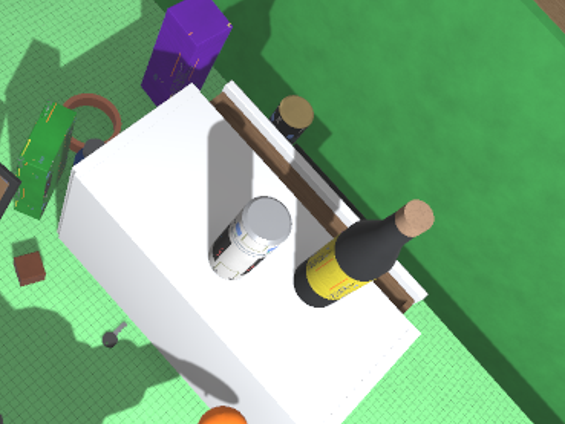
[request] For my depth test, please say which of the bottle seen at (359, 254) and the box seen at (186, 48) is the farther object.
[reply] box
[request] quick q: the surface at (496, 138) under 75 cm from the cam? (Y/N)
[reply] N
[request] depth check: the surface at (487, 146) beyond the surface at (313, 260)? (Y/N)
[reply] Y
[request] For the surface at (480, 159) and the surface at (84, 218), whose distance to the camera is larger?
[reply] surface at (480, 159)
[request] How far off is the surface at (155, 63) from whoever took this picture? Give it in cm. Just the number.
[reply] 106.2
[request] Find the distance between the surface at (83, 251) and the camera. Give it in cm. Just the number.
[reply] 96.0
